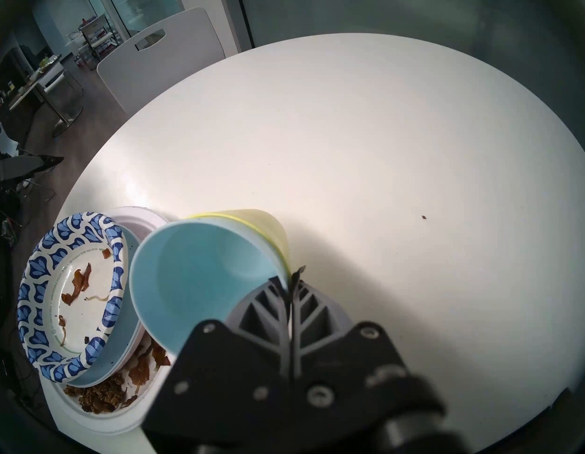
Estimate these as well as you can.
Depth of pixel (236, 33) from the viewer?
That's 862 millimetres.
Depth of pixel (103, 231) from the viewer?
That's 212 millimetres.
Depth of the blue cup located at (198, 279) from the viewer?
That's 157 millimetres.
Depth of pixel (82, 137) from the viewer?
That's 1999 millimetres.
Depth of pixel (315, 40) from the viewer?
That's 439 millimetres.
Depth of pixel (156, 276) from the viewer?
That's 134 millimetres.
